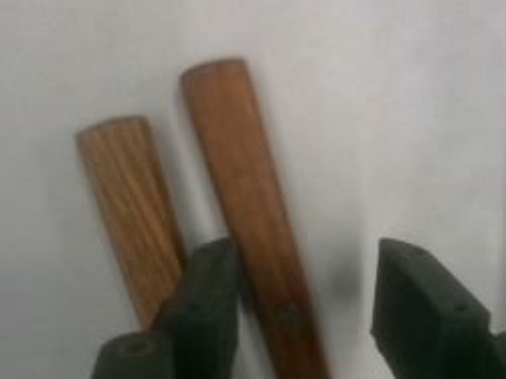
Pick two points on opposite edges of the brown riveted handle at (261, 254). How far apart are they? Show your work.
True size: about 1.3 cm
Endpoints: (243, 261), (294, 244)
Size in pixels = sqrt((294 - 243)^2 + (261 - 244)^2) = 54 px
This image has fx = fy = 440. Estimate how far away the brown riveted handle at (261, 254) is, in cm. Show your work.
Depth = focal length * true size / size in pixels = 440 * 1.3 / 54 = 10.6 cm
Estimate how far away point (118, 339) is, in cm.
6.6
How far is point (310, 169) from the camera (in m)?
0.113
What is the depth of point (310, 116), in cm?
11.1
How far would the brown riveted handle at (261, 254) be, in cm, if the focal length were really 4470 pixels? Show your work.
Depth = focal length * true size / size in pixels = 4470 * 1.3 / 54 = 107.6 cm
